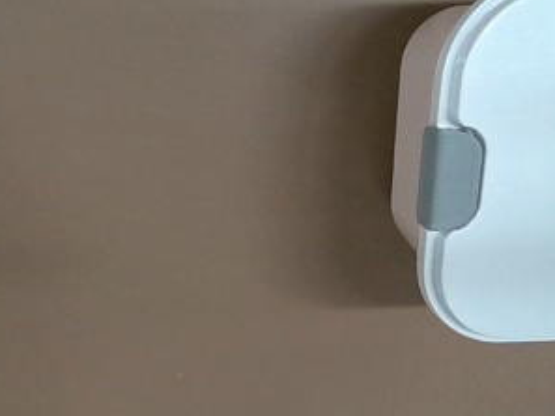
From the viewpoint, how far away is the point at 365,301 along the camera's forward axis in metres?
0.66

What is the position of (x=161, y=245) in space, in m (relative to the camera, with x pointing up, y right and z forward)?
(-0.031, -0.097, 0.599)

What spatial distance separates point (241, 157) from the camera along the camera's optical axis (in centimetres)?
59.1

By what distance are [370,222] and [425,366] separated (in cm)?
15.5

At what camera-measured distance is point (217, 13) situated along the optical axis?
55.2 cm

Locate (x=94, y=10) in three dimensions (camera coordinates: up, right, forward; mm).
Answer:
(148, -137, 531)

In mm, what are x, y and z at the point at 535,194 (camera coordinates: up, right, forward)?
(8, 157, 479)

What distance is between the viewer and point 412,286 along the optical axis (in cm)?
66.0

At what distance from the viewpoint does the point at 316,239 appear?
62.7cm

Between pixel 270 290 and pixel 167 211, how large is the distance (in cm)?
11.5

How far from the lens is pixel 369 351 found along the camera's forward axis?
2.204ft

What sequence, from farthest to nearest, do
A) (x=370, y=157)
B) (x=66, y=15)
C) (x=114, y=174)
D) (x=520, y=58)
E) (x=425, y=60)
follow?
1. (x=370, y=157)
2. (x=114, y=174)
3. (x=66, y=15)
4. (x=425, y=60)
5. (x=520, y=58)

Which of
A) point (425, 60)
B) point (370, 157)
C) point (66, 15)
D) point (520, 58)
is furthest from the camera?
point (370, 157)

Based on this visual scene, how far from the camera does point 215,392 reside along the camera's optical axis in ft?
2.14

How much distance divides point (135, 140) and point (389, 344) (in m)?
0.29

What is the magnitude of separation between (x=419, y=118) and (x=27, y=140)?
0.29 meters

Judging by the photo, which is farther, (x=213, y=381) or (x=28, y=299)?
(x=213, y=381)

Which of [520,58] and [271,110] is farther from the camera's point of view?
[271,110]

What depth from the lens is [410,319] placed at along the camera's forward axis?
670 mm

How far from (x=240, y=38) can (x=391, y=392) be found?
13.95 inches

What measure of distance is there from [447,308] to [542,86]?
0.15 metres

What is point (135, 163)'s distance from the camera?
573mm

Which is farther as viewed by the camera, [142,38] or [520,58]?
[142,38]
